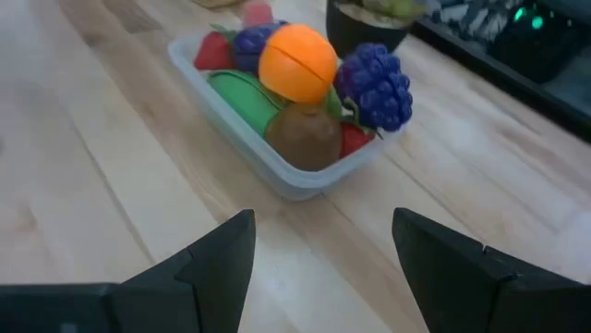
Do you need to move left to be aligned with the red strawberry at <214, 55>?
Yes.
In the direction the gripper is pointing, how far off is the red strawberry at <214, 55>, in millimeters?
158
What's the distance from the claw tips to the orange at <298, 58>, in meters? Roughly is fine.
0.12
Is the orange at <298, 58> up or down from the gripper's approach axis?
up
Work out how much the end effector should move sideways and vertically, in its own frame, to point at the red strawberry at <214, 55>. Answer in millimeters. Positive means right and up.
(-76, 56)
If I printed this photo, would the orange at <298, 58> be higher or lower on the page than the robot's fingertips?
Higher.
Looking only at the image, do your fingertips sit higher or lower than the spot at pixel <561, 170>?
Lower.
